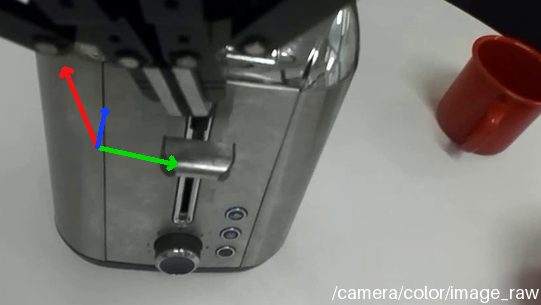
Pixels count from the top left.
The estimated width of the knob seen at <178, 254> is 26 mm.
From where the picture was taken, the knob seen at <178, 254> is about 279 mm away.
